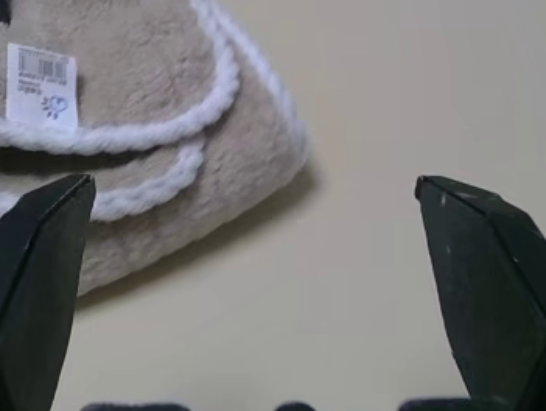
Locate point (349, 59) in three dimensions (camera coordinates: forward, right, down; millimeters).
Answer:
(311, 38, -73)

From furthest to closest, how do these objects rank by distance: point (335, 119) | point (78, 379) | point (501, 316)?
point (335, 119) → point (78, 379) → point (501, 316)

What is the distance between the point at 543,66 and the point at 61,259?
29.8 cm

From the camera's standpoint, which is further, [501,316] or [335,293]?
[335,293]

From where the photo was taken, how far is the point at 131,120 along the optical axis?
22.2 centimetres

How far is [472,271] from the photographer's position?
10.6 centimetres

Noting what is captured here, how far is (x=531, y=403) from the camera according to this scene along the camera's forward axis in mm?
88

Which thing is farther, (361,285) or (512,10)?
(512,10)

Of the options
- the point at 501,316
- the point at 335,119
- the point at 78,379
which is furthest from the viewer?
the point at 335,119

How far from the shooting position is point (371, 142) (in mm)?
275

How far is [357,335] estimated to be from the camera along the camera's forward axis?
0.22 m

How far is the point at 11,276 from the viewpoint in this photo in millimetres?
84

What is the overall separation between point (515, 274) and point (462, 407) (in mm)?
29

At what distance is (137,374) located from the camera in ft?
0.65

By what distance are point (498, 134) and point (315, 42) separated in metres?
0.10

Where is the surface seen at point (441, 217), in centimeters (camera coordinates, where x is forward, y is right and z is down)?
(11.9, 3.0, 0.2)

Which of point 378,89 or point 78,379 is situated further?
point 378,89

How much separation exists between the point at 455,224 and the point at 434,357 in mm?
114

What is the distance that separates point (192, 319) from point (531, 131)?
0.18 metres

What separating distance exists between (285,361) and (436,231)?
101 mm

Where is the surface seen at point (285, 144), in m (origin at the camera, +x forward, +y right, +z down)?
(0.233, 0.004, -0.023)

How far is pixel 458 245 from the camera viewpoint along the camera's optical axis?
11.1cm

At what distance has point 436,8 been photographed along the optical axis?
0.36m
